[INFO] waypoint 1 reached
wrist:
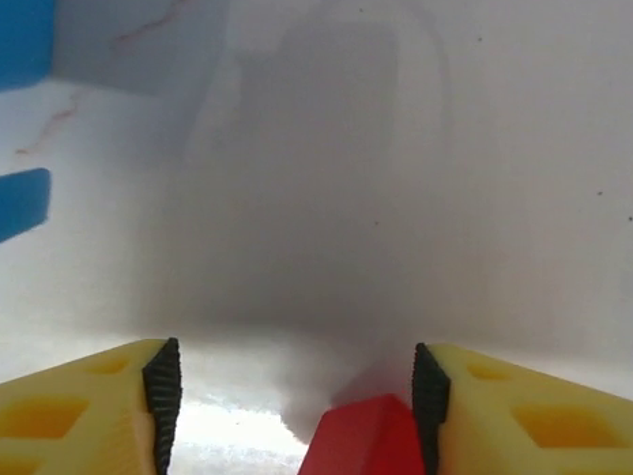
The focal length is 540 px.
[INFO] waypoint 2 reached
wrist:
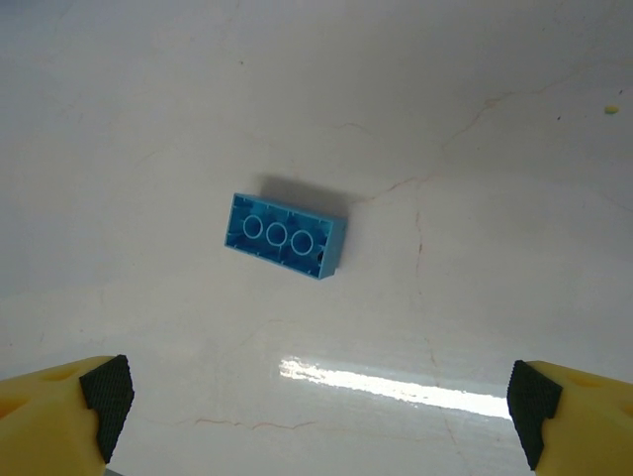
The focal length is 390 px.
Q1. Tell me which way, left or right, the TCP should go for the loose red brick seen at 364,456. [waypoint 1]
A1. Right.

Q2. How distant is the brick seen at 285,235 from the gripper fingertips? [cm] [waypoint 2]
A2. About 12.8 centimeters.

